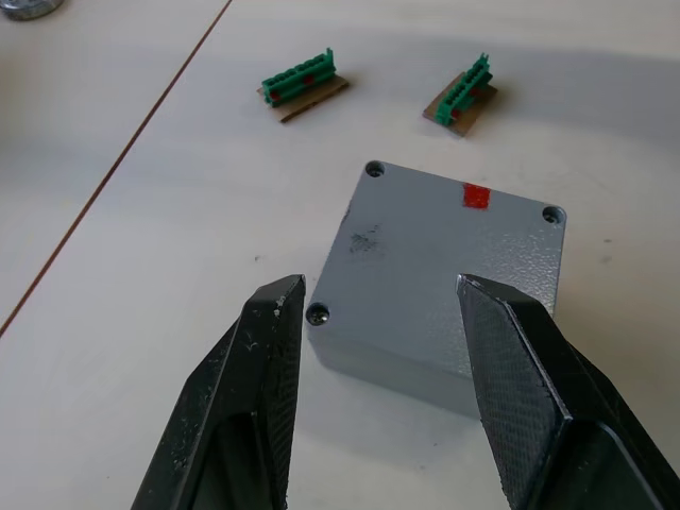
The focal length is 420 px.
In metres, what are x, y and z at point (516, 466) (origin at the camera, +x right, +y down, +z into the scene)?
(0.030, 0.035, 0.069)

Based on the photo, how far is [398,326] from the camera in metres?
0.132

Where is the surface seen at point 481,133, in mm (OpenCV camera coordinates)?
(81, -69, 238)

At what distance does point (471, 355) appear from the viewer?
0.094 meters

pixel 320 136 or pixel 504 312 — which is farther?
pixel 320 136

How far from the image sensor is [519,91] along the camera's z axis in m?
0.251

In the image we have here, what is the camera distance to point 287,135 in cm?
24.2

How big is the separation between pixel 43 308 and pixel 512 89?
28.3 cm

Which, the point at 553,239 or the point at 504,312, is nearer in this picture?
the point at 504,312

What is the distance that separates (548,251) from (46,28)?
1.193 feet

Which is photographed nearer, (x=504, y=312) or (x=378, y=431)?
(x=504, y=312)

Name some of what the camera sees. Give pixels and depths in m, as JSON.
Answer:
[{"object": "lid", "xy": [442, 255], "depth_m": 0.144}]

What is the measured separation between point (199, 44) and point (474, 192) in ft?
0.760

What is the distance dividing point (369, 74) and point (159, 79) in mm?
136

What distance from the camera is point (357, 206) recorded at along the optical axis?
0.153 metres

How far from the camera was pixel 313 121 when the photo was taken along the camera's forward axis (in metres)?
0.246

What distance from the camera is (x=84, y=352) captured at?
187 mm

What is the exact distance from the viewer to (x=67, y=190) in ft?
0.756
